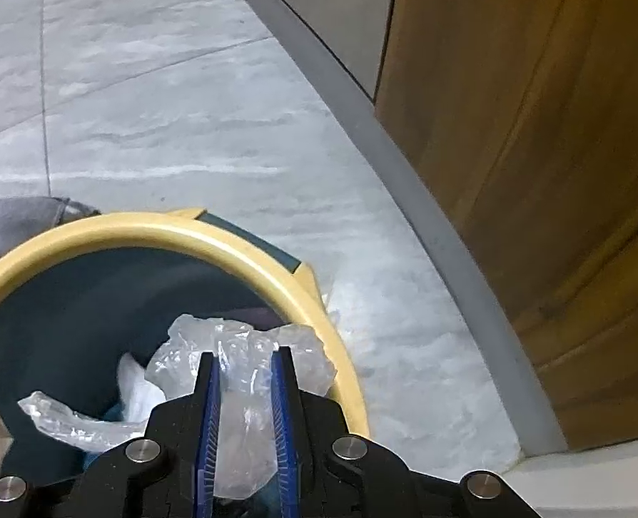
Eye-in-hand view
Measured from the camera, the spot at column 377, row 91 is 19.3 in away.
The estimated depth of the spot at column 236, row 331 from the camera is 5.5 in.
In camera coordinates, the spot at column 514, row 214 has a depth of 13.8 in.
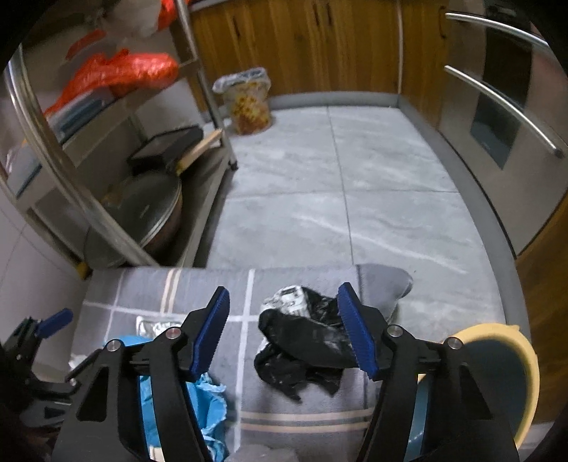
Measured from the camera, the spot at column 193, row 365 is 2.4 in away.
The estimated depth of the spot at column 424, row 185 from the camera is 25.0 in.
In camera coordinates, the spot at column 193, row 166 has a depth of 27.3 in.
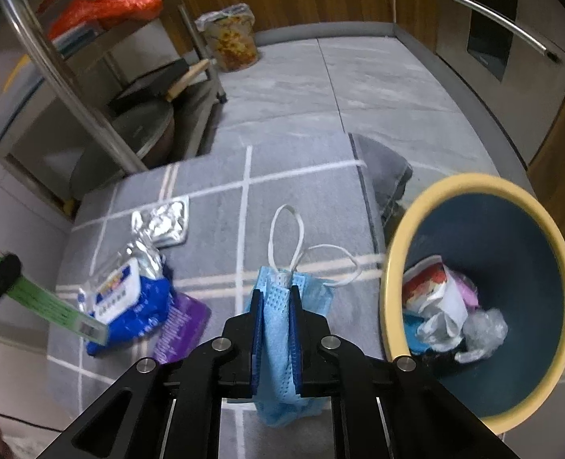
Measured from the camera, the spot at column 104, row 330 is 8.0 in away.
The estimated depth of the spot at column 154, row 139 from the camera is 16.6 in.
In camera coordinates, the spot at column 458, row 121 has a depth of 22.9 in.
